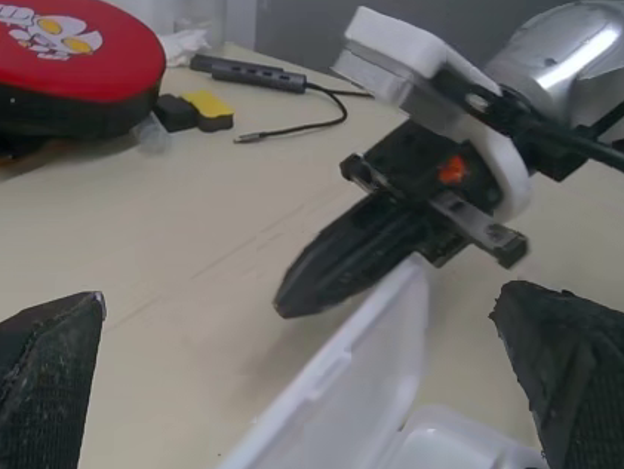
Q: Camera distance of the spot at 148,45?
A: ~56.5cm.
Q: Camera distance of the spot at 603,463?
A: ~7.6cm.
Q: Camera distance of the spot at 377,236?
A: ~26.0cm.
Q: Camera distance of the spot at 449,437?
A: ~31.1cm.
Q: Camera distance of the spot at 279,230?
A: ~46.7cm.
